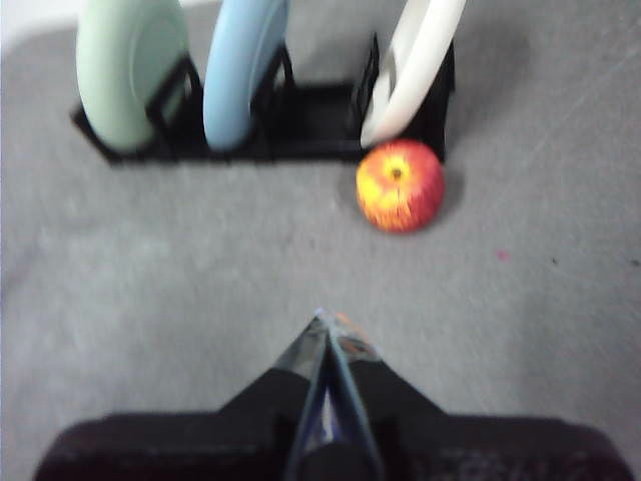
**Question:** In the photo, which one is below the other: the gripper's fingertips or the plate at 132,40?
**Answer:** The gripper's fingertips.

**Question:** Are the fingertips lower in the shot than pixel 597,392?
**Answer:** No.

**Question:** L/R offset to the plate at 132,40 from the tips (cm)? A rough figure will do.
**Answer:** Left 17 centimeters.

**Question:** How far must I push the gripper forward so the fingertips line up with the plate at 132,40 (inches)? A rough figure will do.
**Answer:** 13 inches.

